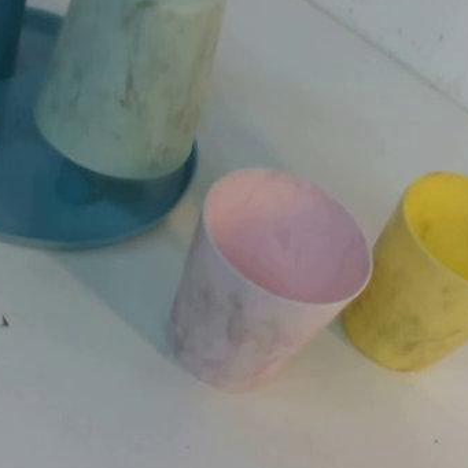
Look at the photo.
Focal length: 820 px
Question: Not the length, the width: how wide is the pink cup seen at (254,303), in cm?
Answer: about 7 cm

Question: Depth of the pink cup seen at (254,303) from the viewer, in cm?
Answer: about 34 cm

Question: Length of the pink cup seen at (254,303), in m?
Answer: about 0.10 m

